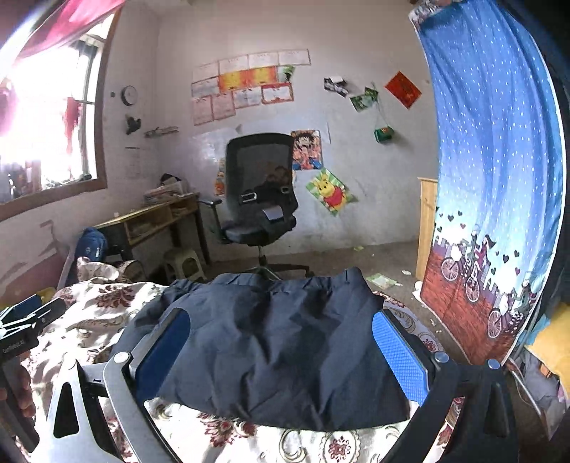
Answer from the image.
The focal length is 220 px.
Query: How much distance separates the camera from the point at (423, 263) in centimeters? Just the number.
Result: 124.1
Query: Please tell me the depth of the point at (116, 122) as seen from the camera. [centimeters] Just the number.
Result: 110.4
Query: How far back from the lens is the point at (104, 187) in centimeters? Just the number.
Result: 108.6
